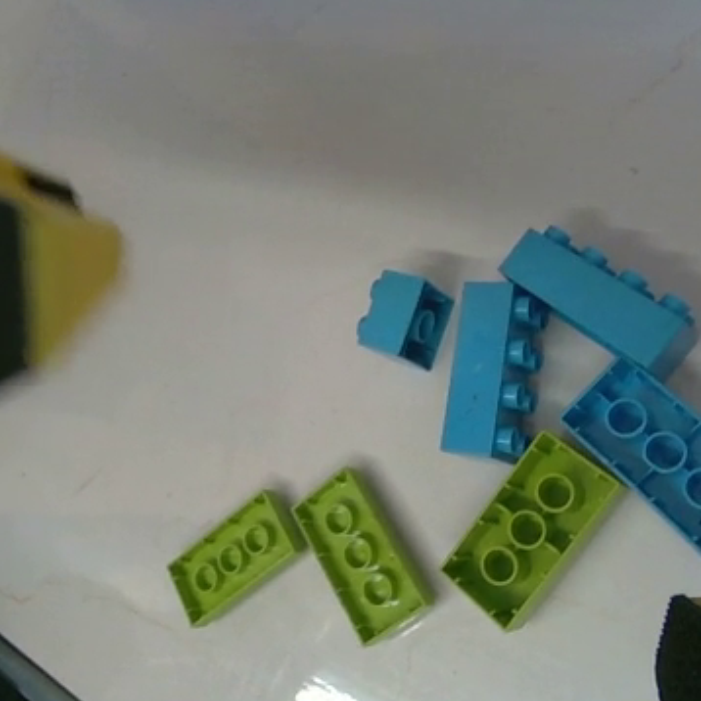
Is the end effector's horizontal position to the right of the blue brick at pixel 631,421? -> no
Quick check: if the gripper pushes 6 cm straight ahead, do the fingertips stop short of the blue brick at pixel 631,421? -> yes
